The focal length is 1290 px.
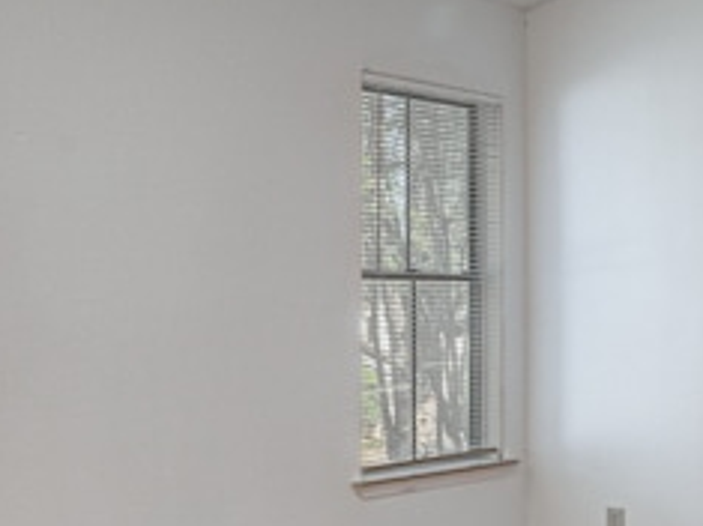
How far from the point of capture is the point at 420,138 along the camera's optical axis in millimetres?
5099

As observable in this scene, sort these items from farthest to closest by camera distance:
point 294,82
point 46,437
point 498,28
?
point 498,28
point 294,82
point 46,437

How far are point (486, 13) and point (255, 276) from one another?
1.71 metres

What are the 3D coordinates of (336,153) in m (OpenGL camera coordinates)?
(-0.05, 0.39, -4.63)

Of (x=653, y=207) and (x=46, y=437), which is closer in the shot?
(x=46, y=437)

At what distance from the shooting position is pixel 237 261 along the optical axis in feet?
14.0

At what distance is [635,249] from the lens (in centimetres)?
519

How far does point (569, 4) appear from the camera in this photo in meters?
5.41

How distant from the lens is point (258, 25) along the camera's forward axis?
435 centimetres

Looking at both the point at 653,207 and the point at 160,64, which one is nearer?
the point at 160,64

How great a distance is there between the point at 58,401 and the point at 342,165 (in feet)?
4.78

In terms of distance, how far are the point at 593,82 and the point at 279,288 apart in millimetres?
1766

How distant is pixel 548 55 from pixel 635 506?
190cm

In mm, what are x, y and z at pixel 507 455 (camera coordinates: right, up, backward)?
(649, -806, -5406)

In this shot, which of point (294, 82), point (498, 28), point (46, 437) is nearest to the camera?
point (46, 437)

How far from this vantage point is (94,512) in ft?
12.4

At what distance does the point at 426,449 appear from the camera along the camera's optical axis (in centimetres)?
509

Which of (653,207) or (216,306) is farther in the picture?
(653,207)

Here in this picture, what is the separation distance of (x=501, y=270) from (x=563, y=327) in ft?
1.16

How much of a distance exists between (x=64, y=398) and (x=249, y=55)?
1.34 m

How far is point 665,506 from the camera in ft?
16.7

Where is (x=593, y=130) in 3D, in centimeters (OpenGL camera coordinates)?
(100, 55, -534)

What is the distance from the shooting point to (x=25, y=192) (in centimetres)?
363
